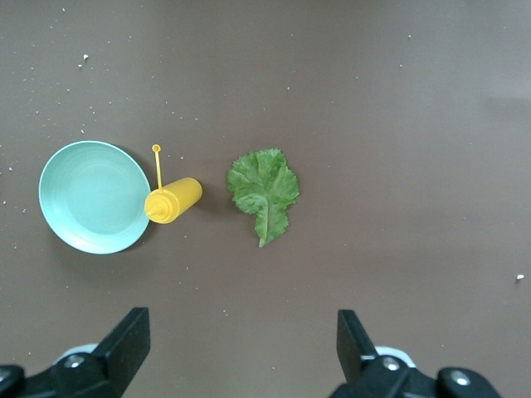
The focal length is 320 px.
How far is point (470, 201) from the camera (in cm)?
55.3
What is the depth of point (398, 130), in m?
0.535
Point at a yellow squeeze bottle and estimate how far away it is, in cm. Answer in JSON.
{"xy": [174, 198], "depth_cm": 42.9}
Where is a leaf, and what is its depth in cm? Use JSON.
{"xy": [262, 184], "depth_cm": 54.9}
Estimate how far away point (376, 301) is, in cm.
59.1
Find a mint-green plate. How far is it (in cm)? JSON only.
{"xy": [94, 190], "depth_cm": 56.6}
